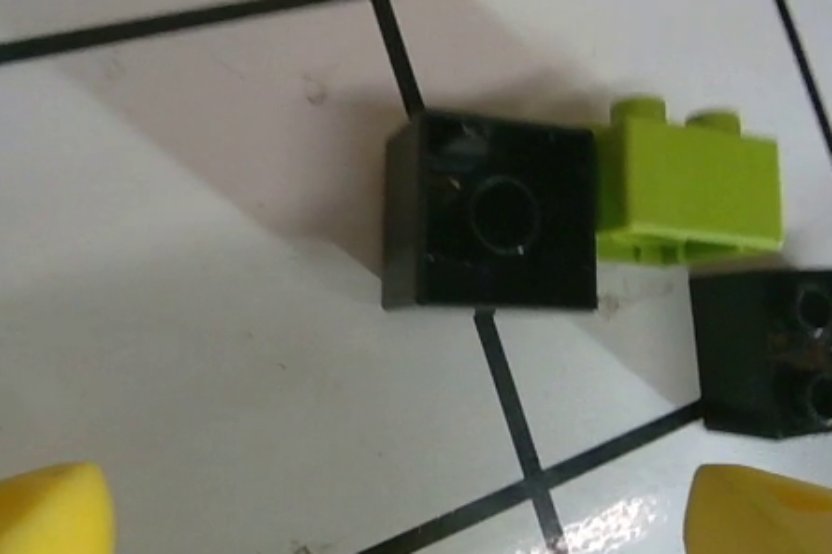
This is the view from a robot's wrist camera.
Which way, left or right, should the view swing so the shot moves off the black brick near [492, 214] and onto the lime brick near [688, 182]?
Right.
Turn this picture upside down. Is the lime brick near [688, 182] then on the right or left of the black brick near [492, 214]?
Left.
